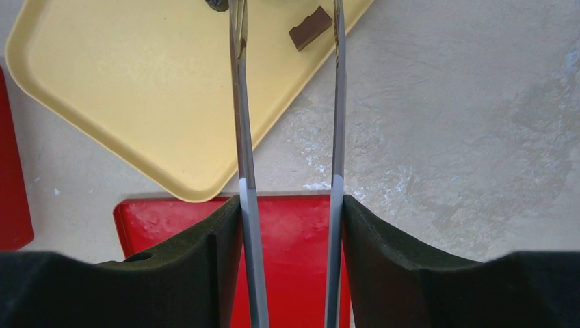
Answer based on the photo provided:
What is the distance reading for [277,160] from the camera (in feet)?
0.967

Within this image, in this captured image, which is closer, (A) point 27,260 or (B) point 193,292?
(A) point 27,260

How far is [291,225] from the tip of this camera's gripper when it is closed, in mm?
171

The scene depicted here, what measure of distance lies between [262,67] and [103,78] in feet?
0.482

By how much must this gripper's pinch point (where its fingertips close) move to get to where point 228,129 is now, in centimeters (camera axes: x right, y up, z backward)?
(-6.2, 5.3, -13.3)

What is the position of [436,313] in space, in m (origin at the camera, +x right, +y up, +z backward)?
(0.026, -0.027, -0.054)

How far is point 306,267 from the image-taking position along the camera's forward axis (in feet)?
1.088

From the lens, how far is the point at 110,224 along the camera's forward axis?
0.322m

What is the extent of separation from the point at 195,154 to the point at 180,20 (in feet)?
0.393

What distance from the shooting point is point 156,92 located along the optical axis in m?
0.273

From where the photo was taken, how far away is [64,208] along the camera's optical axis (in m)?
0.317

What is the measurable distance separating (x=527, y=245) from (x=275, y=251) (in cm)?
27.5

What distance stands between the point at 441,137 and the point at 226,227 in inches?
9.82

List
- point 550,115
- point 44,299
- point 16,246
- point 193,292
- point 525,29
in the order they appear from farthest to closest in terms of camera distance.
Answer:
point 16,246
point 550,115
point 525,29
point 193,292
point 44,299

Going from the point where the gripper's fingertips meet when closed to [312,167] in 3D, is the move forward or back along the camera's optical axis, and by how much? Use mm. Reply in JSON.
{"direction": "forward", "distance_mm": 146}

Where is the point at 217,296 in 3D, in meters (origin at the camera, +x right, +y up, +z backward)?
(-0.024, -0.039, -0.091)

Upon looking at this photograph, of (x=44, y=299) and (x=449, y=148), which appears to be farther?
(x=449, y=148)

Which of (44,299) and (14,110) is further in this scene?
(14,110)

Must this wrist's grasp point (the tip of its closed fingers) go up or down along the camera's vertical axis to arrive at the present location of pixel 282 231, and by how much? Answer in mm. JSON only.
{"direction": "down", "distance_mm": 51}

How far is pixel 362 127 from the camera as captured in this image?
282mm

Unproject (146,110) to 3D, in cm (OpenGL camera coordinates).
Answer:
(-14.1, 5.5, -27.9)

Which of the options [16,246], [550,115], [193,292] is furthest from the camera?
[16,246]

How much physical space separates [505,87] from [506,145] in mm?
55

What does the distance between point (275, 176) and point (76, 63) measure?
210 mm

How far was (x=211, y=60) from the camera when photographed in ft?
0.863

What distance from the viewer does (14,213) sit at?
0.985 feet

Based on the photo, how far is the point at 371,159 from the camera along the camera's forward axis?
29.2 cm
